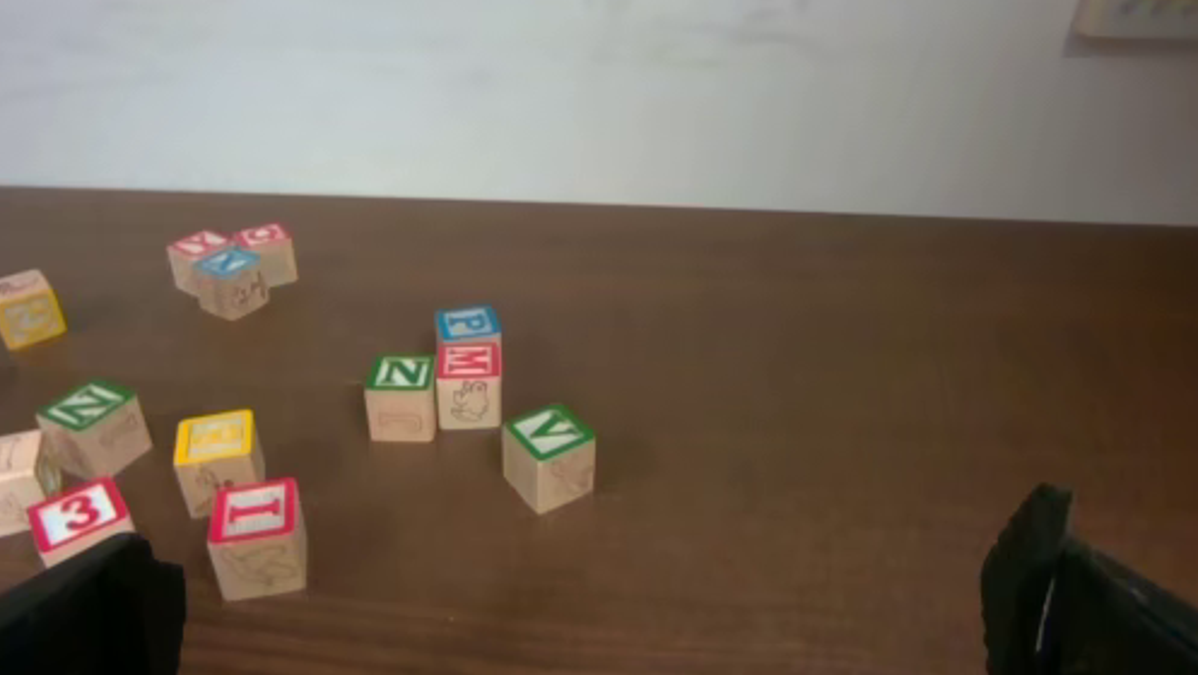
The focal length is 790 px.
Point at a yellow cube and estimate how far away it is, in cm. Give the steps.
Location: (22, 300)
Edge pixels: (12, 276), (36, 342)
Size in pixels = √((36 − 12)² + (342 − 276)²) = 70 px
Real size ≈ 4.0 cm
Depth = focal length × real size / size in pixels = 790 × 4.0 / 70 = 45.1 cm
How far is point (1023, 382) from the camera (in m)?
0.42
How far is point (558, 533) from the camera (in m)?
0.33
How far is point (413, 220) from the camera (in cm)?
59.5
